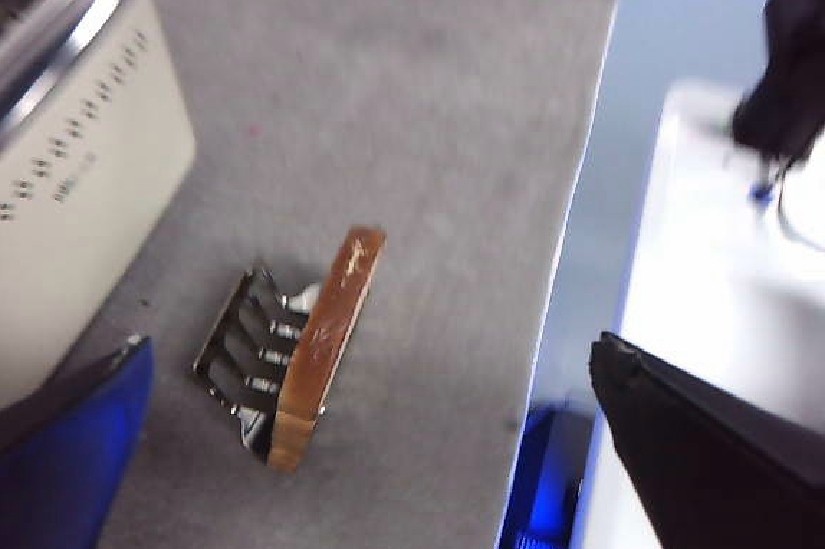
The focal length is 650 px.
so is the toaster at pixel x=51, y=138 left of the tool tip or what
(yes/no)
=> Yes.
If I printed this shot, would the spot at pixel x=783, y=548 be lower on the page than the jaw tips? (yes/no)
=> Yes.
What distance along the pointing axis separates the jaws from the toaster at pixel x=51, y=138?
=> About 7.7 in.
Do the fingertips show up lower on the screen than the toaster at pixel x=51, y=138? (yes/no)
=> Yes.
